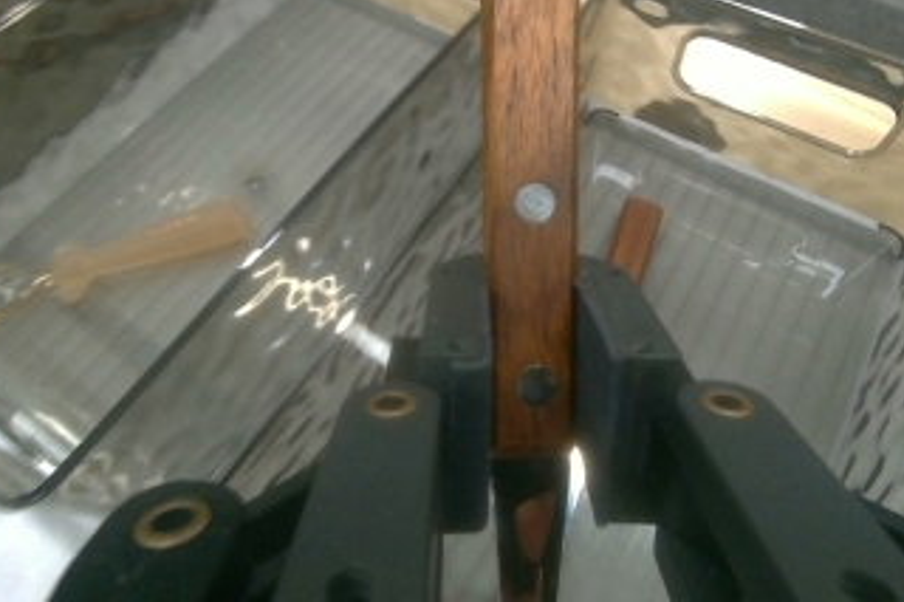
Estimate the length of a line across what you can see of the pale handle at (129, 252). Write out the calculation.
True span ≈ 8.1 cm
Edges: (54, 279), (243, 212)
Span in pixels = √((243 - 54)² + (279 - 212)²) = 201 px
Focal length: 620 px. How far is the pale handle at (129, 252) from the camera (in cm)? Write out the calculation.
Depth = focal length · true span / span in pixels = 620 · 8.1 / 201 = 25.0 cm
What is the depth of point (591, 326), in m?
0.081
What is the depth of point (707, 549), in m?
0.062
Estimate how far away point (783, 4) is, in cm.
133.4
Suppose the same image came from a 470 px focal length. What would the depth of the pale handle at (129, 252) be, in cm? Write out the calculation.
Depth = focal length · true span / span in pixels = 470 · 8.1 / 201 = 18.9 cm
